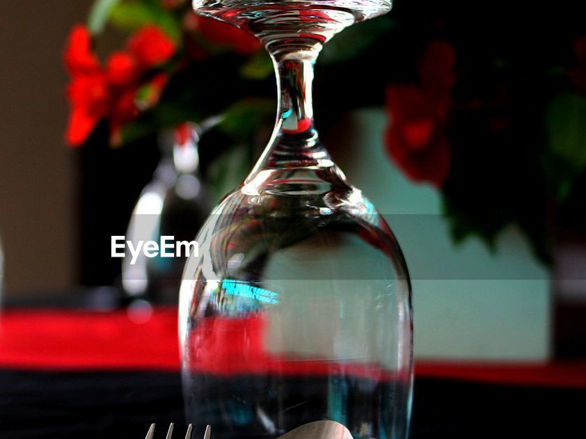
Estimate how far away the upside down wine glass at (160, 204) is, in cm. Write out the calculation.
Edges: (200, 127), (133, 302)
Actual size ≈ 20.9 cm
Size in the image = √((200 − 133)² + (302 − 127)²) = 187 px
Focal length ≈ 980 px
Distance from the camera = focal length × actual size / size in the image = 980 × 20.9 / 187 = 109.5 cm
